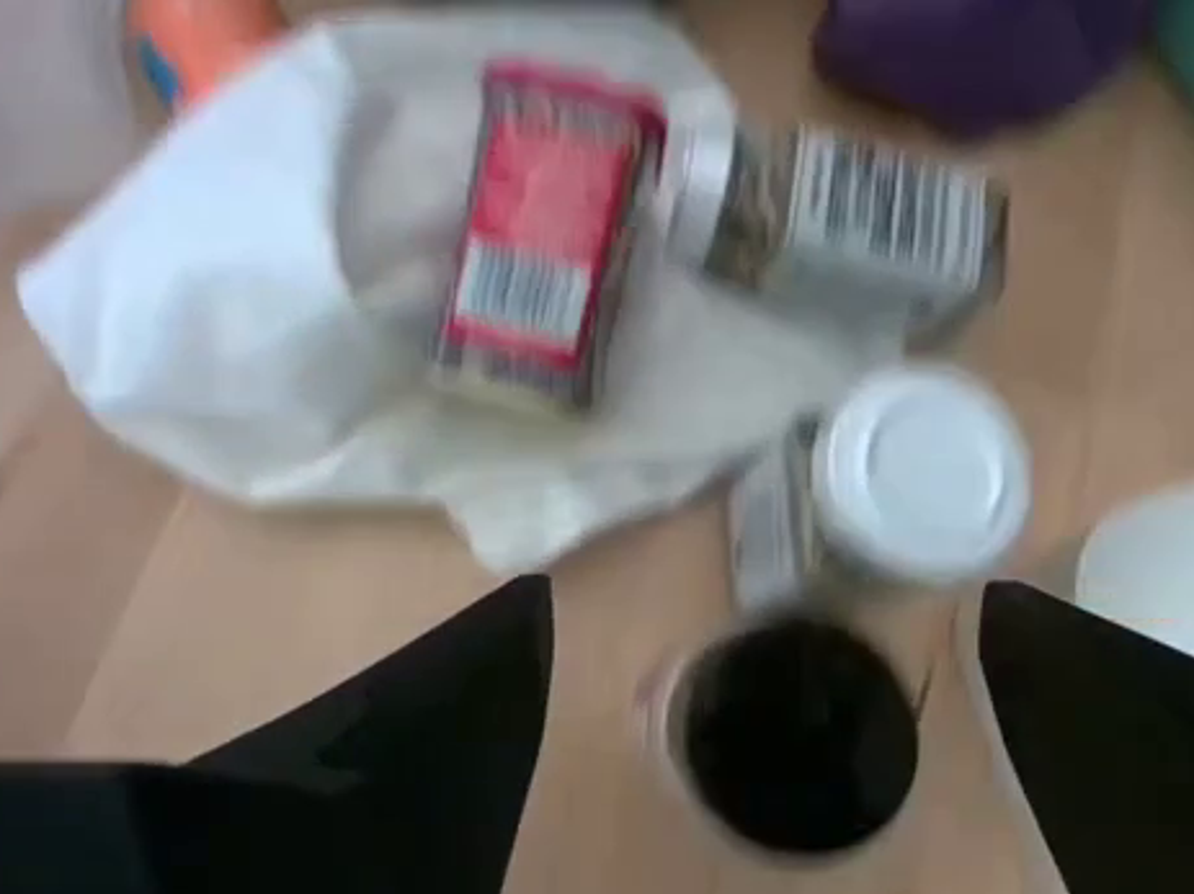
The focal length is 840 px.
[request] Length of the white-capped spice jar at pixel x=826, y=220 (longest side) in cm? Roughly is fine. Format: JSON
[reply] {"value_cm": 11}
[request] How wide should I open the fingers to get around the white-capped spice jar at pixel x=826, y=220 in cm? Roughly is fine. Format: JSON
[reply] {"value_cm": 5}
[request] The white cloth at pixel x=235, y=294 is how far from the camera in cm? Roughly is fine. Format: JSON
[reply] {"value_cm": 21}
